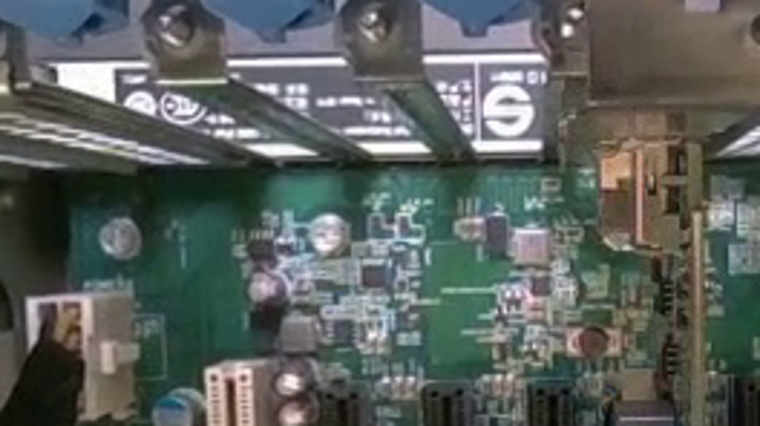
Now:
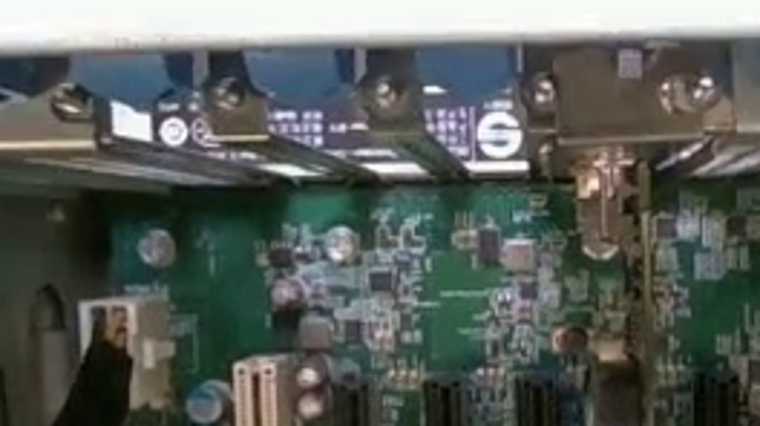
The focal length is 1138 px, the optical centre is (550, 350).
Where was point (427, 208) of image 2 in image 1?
[427, 193]
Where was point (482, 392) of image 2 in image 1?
[488, 402]
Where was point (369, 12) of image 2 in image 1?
out of view
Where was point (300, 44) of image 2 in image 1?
out of view
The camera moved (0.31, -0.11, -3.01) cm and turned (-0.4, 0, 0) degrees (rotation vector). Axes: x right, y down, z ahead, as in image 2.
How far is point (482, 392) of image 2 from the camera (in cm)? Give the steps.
In image 1: (488, 402)
Lens distortion: small
Corrected for the turn = (488, 402) rotated by (0.4, 0, 0) degrees = (488, 394)
Parallax in x = 488 - 482 = 6 px, too small to triangulate
Estimated depth ~ 26.0 cm
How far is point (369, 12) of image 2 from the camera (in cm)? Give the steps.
In image 1: out of view, so can't triangulate
Estimated depth ~ 10.3 cm
